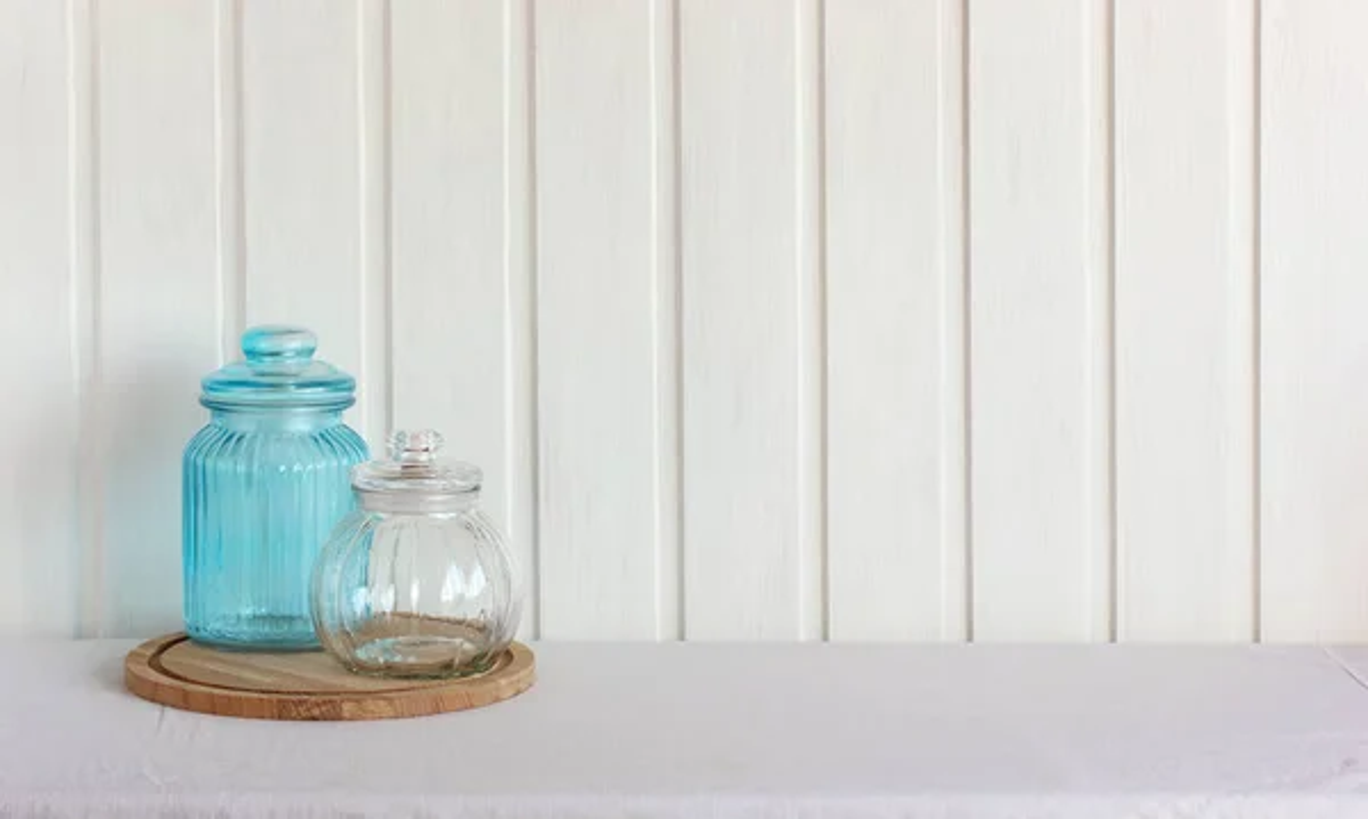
<question>Looking at this photo, what's the depth of pixel (1284, 562), in m? Roughly is fine.</question>
<answer>about 1.9 m</answer>
<question>Check whether the distance from the camera to the wooden tray at (306, 685) is below 2.5 m.</question>
<answer>yep</answer>
<question>I'm wondering how far pixel (1193, 630) is from the wooden tray at (306, 685). Answer in m. Roughly is fine.</question>
<answer>about 0.7 m</answer>
<question>Estimate the distance between the camera and the blue glass jar at (265, 491). Answer in m. Roughly is fine.</question>
<answer>about 1.8 m</answer>
<question>Say the depth of the blue jar lid at (279, 372). Answer in m. Roughly is fine.</question>
<answer>about 1.8 m</answer>
<question>Kindly provide the distance between pixel (981, 382) and pixel (400, 272). Answer in m. Roughly is fine.</question>
<answer>about 0.4 m</answer>
<question>what is distance of pixel (981, 382) to the camera
Answer in m. Roughly is fine.</question>
<answer>about 1.9 m</answer>
